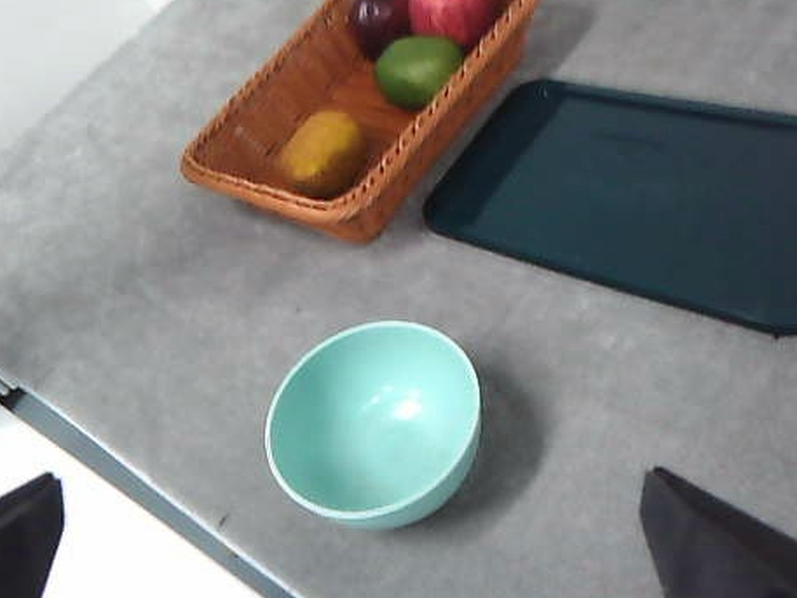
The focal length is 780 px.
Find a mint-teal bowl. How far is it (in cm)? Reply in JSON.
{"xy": [375, 417], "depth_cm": 46.7}
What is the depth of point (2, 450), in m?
0.57
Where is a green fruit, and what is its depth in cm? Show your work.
Location: (414, 65)
Endpoints: (387, 98), (439, 37)
Apparent size = √((439 − 387)² + (98 − 37)²) = 80 px
Real size ≈ 6.0 cm
Distance = focal length × real size / apparent size = 780 × 6.0 / 80 = 58.5 cm
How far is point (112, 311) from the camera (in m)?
0.63
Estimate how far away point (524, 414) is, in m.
0.45
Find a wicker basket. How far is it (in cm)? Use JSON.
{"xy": [321, 72], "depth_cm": 68.3}
